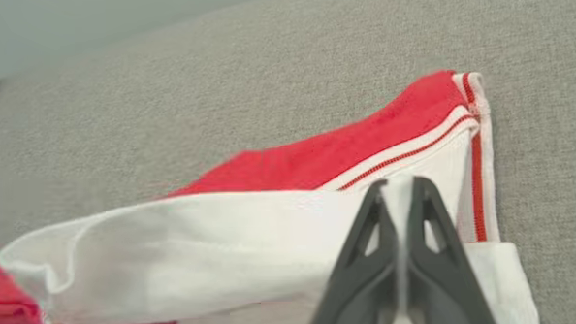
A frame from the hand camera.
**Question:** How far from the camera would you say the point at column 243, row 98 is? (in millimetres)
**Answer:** Around 286 mm.

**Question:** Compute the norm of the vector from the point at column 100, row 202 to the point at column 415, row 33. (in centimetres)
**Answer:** Around 19.6 cm.

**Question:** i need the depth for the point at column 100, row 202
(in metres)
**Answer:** Around 0.286 m.

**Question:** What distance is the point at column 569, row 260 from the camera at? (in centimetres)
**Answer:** Around 14.0 cm.

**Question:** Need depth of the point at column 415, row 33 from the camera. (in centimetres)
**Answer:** Around 24.9 cm.

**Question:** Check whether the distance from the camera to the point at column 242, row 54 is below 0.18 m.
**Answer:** Nope.

